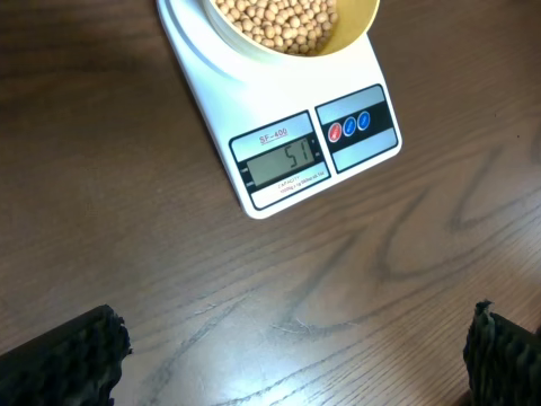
What depth does the camera see the spot at pixel 410,191 at? No need to be exact.
=> About 33 cm.
Would you say the spot at pixel 497,336 lies more than 3.4 cm from where the camera is? Return a boolean.
=> True
Is the spot at pixel 444,100 set back farther from the camera than the spot at pixel 152,160? Return a boolean.
=> True
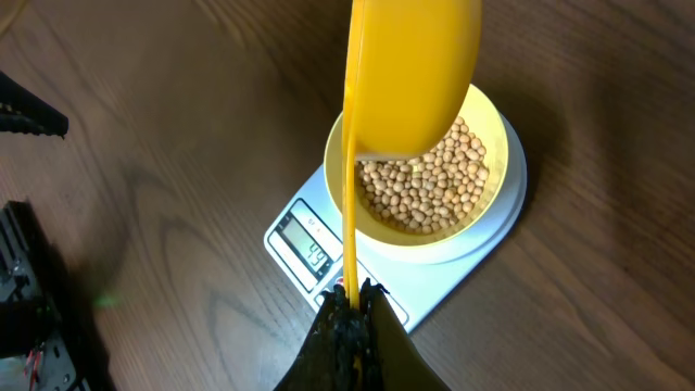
What depth does the camera see the spot at pixel 367,202 at? No need to be exact.
=> About 26 cm.
Would you say the spot at pixel 237,301 lies more than 50 cm from where the camera is? Return a boolean.
=> False
Is the spot at pixel 304,358 set back farther from the camera than the spot at pixel 475,230? Return a boolean.
=> False
